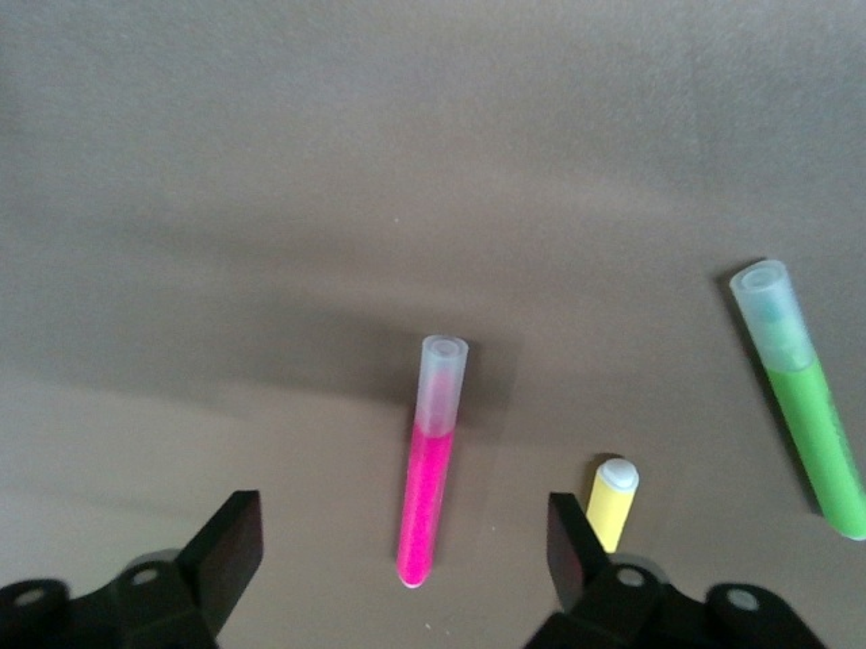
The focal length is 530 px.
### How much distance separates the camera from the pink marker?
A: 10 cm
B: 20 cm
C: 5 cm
B: 20 cm

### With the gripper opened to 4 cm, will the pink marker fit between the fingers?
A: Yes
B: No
A: Yes

